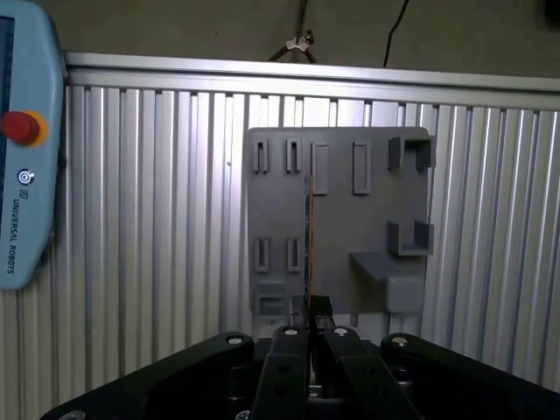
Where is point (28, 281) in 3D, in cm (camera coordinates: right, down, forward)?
(-27.0, 7.2, 36.6)

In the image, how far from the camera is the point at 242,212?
0.399 m

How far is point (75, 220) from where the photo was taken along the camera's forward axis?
15.55 inches

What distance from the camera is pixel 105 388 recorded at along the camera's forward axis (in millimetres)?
86

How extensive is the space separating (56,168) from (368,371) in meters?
0.380

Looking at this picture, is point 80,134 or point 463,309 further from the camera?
point 463,309

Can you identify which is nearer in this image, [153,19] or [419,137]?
[419,137]

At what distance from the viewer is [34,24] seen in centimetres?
33.7

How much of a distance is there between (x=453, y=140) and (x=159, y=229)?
0.356 m

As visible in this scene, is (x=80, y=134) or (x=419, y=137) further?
(x=80, y=134)

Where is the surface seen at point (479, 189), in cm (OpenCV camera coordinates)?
(23.5, -2.9, 40.5)

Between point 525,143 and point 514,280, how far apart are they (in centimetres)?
16.4

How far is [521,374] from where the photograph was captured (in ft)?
1.394

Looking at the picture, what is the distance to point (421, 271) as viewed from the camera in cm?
40.8

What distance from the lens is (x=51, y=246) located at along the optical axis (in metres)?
0.399

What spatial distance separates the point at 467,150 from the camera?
1.315 ft

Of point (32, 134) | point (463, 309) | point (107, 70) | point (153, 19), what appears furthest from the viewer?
point (153, 19)

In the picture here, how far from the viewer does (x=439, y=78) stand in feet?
1.284

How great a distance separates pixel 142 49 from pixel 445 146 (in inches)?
41.44

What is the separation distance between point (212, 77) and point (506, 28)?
1217mm

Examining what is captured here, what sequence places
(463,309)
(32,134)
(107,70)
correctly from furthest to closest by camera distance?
(463,309) > (107,70) > (32,134)

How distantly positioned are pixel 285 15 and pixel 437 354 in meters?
1.206

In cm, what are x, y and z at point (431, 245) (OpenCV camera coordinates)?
(16.0, 3.4, 36.5)
